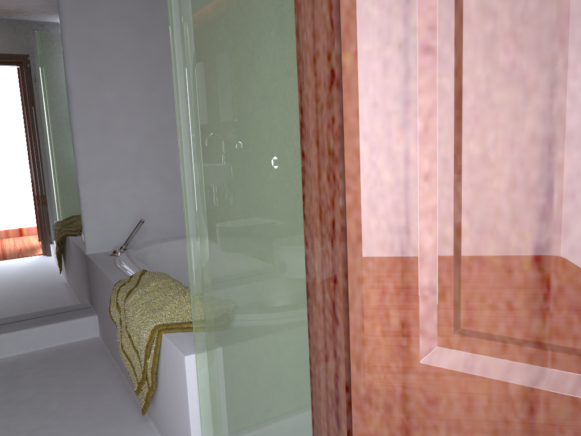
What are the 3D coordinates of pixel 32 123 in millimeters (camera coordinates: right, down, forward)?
(-1417, -518, 2759)

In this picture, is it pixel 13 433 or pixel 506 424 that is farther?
pixel 13 433

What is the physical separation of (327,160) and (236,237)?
62cm

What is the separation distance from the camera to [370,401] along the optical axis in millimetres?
587

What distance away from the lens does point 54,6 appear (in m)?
2.75

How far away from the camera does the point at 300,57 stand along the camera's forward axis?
27.7 inches

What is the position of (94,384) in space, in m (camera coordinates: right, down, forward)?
(-0.90, 0.77, 2.32)

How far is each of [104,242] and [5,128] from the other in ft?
2.70

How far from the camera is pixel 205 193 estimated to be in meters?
1.35

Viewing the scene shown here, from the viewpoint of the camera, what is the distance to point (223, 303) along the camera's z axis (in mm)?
1331

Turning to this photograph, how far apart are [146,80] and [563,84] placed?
2949mm

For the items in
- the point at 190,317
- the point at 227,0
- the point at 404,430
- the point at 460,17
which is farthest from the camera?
the point at 190,317

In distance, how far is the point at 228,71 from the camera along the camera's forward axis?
3.73ft

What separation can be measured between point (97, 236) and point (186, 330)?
1591 millimetres

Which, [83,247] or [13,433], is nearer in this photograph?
[13,433]

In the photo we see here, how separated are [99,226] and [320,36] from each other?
2.70 meters

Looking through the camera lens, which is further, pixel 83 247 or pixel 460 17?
pixel 83 247

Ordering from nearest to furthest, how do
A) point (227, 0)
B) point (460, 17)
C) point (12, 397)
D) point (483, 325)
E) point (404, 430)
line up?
point (460, 17) → point (483, 325) → point (404, 430) → point (227, 0) → point (12, 397)

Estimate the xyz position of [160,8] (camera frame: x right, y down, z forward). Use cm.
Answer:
(-79, -128, 306)

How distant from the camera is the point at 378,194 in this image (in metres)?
0.54

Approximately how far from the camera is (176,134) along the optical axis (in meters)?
3.20

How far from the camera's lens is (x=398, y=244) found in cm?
54

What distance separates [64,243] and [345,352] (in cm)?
266
